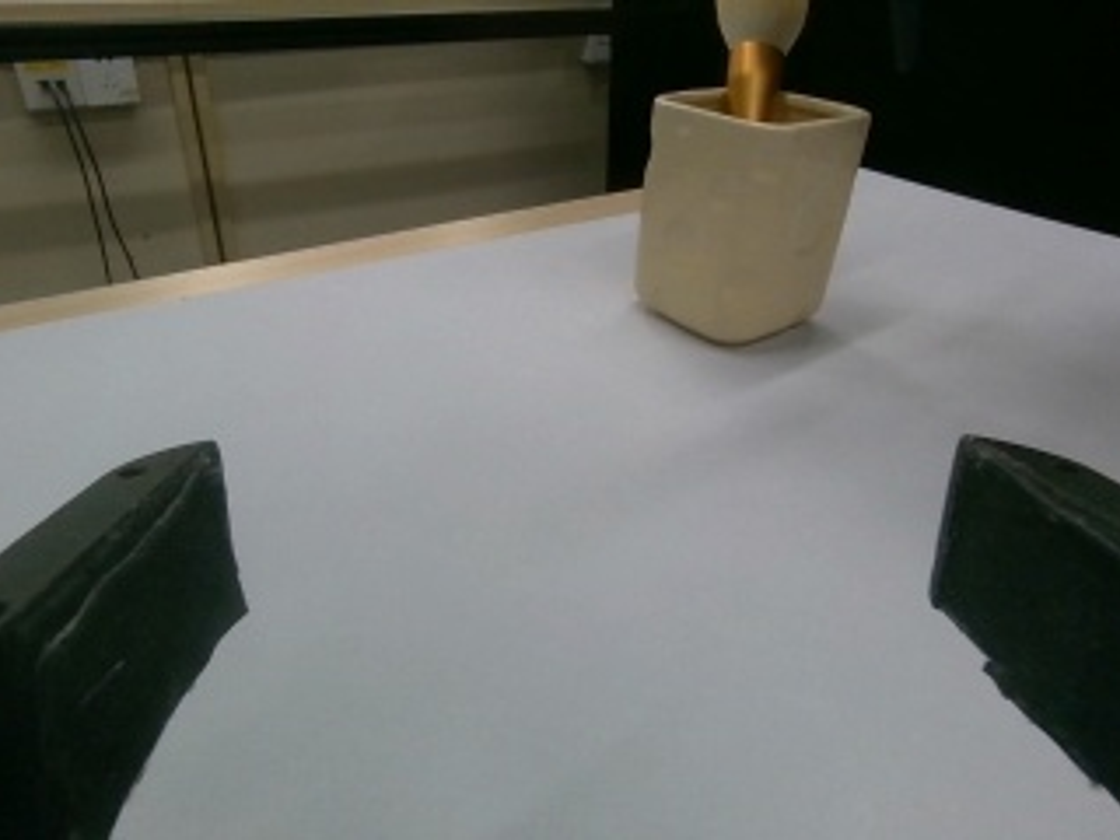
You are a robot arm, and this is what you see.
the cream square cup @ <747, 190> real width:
9.4 centimetres
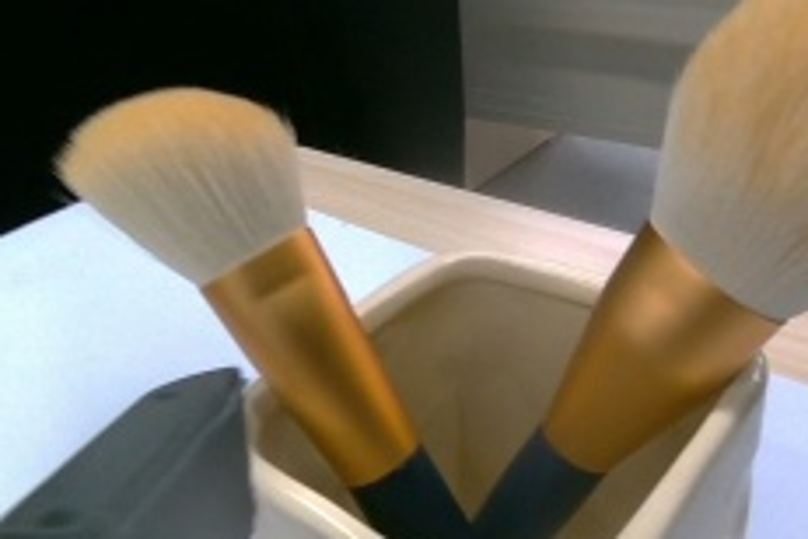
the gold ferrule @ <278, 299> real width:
1.9 centimetres
